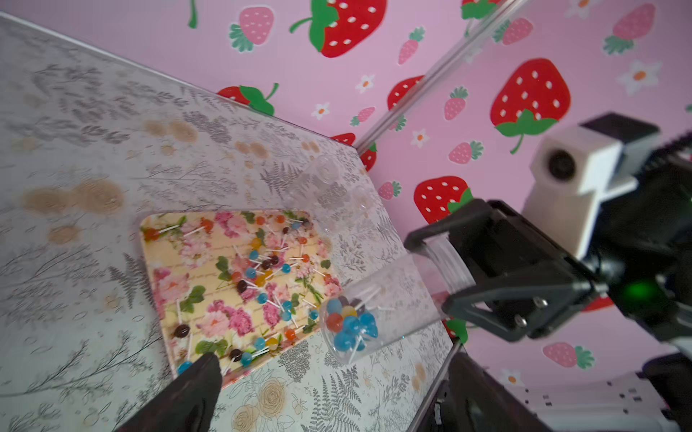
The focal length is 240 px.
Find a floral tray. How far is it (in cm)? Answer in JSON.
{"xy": [193, 245], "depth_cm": 32.9}
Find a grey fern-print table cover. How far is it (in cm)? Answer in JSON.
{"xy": [123, 146], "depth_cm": 33.1}
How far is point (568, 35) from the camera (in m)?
0.596
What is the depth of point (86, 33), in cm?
34.4
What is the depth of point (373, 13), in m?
0.536
